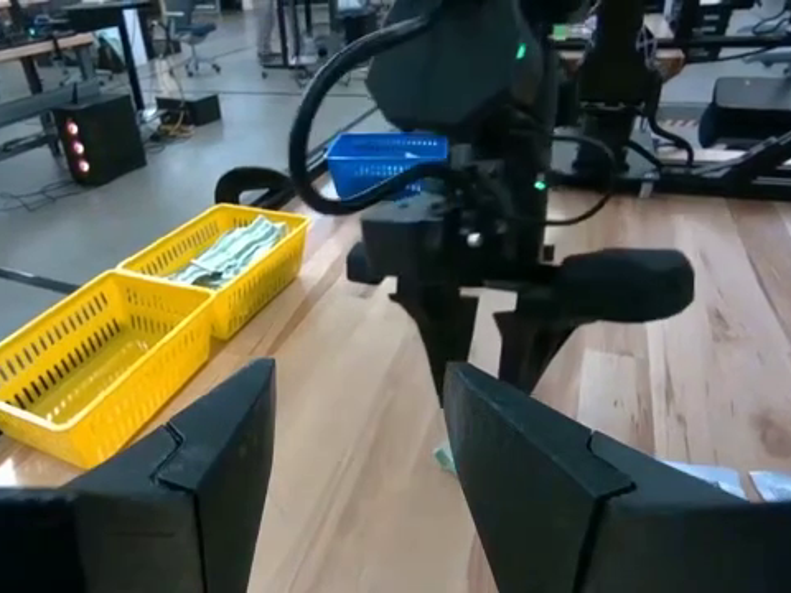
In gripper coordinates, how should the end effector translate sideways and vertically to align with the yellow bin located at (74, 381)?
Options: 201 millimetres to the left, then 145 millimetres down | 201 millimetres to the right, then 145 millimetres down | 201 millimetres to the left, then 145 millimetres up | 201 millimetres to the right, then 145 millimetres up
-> 201 millimetres to the left, then 145 millimetres down
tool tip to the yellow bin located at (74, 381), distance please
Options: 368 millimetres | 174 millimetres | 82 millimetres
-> 368 millimetres
